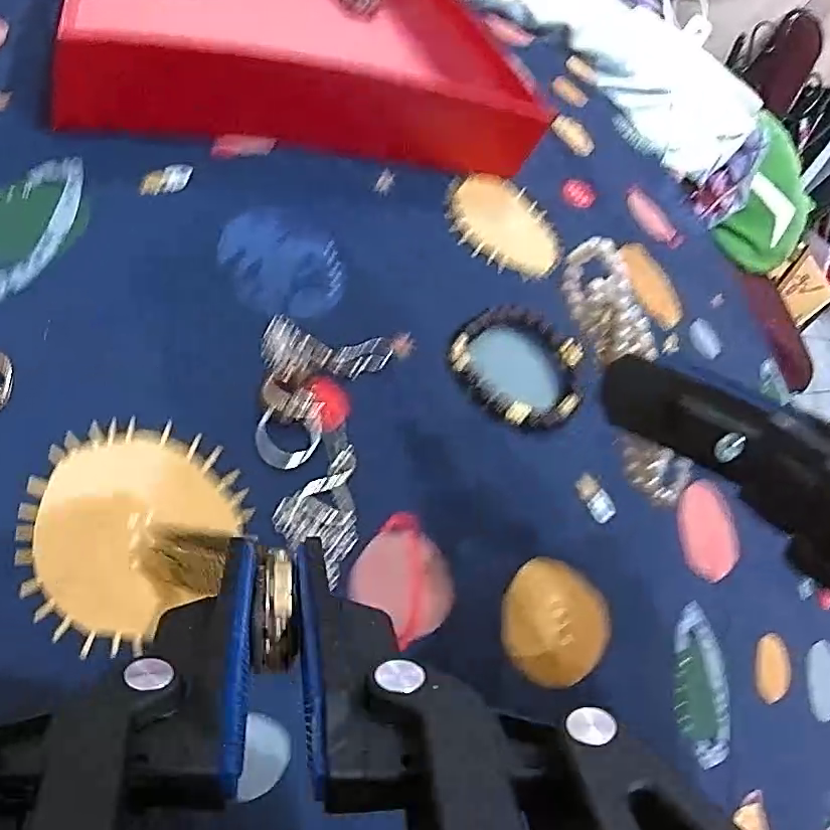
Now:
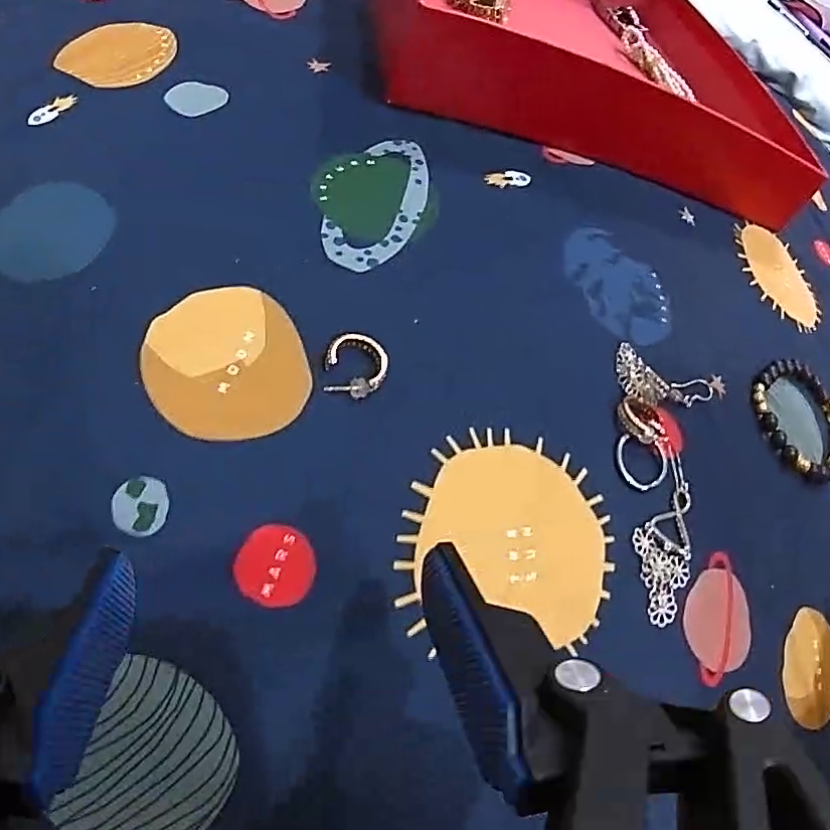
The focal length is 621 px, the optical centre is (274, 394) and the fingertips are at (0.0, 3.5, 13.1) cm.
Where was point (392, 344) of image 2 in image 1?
[20, 356]
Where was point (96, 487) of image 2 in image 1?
out of view
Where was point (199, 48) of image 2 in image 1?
out of view
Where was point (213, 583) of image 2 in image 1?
out of view
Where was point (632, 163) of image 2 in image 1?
[318, 141]
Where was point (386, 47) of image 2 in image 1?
[55, 76]
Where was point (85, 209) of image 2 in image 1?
out of view
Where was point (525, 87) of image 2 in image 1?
[190, 90]
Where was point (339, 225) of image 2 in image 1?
out of view
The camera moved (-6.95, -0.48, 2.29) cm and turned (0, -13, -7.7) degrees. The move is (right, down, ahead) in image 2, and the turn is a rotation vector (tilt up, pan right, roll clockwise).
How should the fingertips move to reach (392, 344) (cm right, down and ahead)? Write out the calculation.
In image 1: (20, 356)
Lens distortion: too large to triangulate
Depth ≈ 17.9 cm
Right of the camera = (x − centre x) × depth / focal length = (392 − 274) × 17.9 / 621 = 3.4 cm
Down from the camera = (y − centre y) × depth / focal length = (344 − 394) × 17.9 / 621 = -1.4 cm
From the fingertips = (right, down, depth) − fingertips = (3.4, -1.4, 17.9) − (0.0, 3.5, 13.1) = (3.4, -4.9, 4.8) cm
Between the fingers? no
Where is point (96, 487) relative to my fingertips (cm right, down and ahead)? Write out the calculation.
In image 1: out of view, so can't triangulate
Depth ≈ 14.6 cm
Right of the camera ≈ -4.4 cm
Down from the camera ≈ 2.3 cm
From the fingertips = (right, down, depth) − fingertips = (-4.4, 2.3, 14.6) − (0.0, 3.5, 13.1) = (-4.4, -1.2, 1.5) cm
Between the fingers? no
